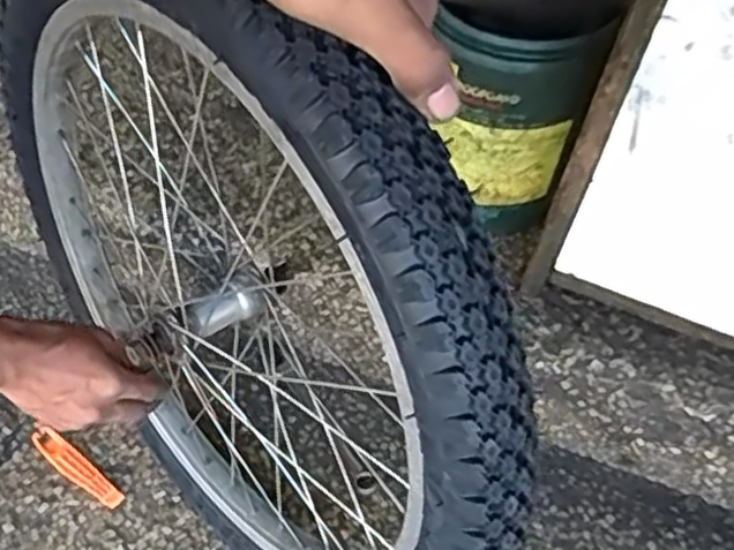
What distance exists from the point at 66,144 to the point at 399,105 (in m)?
0.36

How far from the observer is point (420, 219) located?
12.73 inches

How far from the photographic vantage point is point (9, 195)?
82.6 cm

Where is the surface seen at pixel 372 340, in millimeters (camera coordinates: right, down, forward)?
(0, 65, 775)

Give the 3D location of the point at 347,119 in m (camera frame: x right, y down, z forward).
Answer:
(-0.010, -0.059, 0.323)

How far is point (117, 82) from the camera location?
91.8 cm

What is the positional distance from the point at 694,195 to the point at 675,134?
0.172 ft

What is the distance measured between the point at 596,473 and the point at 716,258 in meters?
0.22

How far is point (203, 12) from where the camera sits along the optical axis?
13.81 inches

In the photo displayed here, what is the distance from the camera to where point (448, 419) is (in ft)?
1.12

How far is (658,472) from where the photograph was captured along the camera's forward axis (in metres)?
0.76

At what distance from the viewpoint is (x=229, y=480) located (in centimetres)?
65.9

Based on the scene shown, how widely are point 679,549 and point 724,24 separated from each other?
1.412 ft

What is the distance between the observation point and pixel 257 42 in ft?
1.09

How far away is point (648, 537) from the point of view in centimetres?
72.6

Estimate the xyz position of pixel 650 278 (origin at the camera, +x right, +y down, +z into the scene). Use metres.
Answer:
(0.217, 0.008, 0.687)
